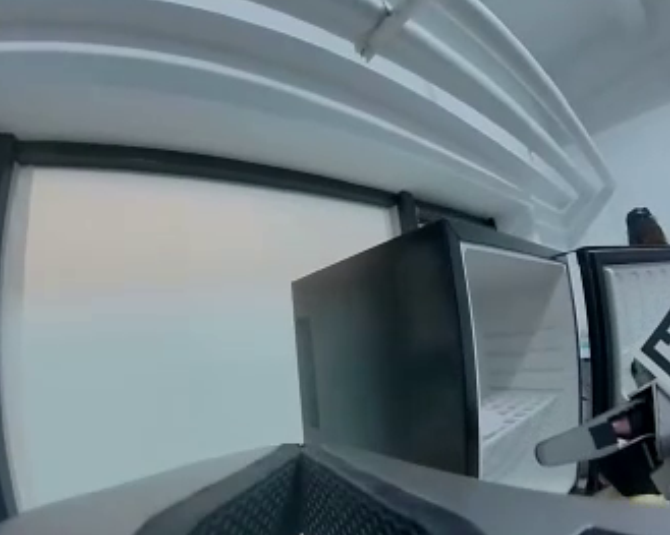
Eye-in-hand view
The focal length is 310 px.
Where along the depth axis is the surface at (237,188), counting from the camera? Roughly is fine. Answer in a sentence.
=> From where the picture was taken, the surface at (237,188) is about 111cm away.
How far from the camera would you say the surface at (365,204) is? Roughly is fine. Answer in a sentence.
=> In this image, the depth of the surface at (365,204) is roughly 146cm.
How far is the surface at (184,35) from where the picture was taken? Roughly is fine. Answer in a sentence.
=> From the viewpoint of this photo, the surface at (184,35) is 74cm away.
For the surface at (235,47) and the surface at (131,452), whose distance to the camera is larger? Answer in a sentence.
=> Of the surface at (235,47) and the surface at (131,452), the one with the larger depth is the surface at (235,47).
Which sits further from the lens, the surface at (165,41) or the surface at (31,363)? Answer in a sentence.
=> Comparing the surface at (165,41) and the surface at (31,363), the more distant object is the surface at (165,41).
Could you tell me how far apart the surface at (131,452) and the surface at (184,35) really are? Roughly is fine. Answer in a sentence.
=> A string stretched from the surface at (131,452) to the surface at (184,35) would measure 126cm.
